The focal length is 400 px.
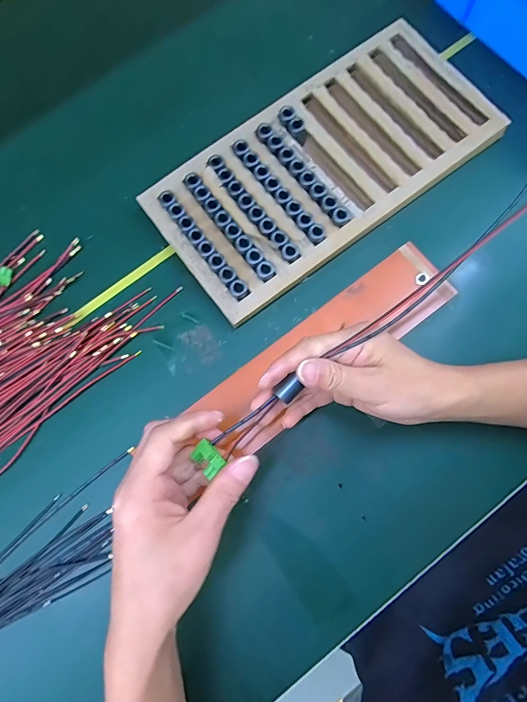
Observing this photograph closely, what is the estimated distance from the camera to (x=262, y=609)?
0.348m

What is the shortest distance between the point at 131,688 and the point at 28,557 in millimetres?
181

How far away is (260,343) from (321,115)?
0.254 m

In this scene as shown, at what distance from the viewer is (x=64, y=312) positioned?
15.97 inches

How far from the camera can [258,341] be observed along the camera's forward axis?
0.398 m

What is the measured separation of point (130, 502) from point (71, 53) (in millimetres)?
661

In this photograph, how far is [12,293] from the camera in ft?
1.352

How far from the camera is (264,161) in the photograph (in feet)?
1.342

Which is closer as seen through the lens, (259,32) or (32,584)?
(32,584)

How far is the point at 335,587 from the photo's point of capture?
346 mm

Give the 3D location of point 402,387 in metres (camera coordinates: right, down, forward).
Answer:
(0.101, 0.027, 0.288)

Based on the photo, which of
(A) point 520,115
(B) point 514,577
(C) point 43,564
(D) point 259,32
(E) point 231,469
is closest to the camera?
(E) point 231,469

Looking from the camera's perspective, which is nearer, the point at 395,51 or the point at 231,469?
the point at 231,469

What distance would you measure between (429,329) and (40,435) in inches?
15.72

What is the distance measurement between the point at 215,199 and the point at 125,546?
31.7 cm

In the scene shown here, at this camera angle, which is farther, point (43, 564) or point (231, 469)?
point (43, 564)

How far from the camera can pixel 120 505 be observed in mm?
250

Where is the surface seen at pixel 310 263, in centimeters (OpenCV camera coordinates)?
(4.7, -8.7, 39.3)

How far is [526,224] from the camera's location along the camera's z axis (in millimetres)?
428

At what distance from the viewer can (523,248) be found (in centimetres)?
43.4

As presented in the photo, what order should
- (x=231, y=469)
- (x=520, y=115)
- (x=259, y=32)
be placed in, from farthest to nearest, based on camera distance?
(x=259, y=32) → (x=520, y=115) → (x=231, y=469)

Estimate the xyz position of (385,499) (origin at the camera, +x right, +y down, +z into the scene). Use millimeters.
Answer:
(114, 139, 370)

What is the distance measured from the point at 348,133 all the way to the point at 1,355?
0.418 m
